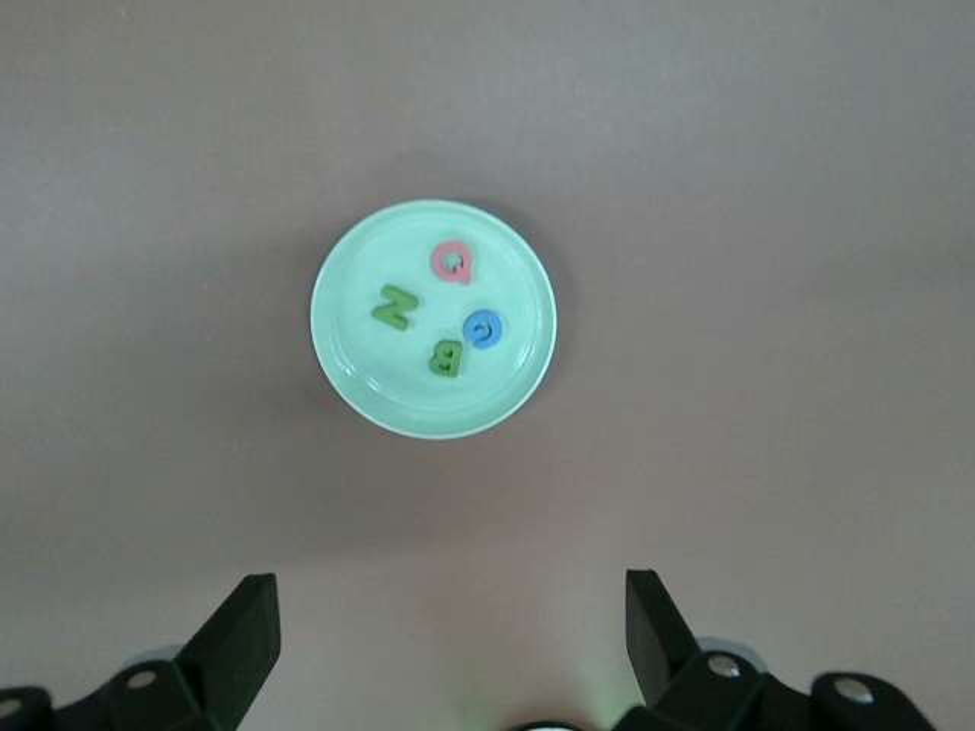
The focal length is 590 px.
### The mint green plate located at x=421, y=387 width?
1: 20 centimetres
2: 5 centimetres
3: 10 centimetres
1

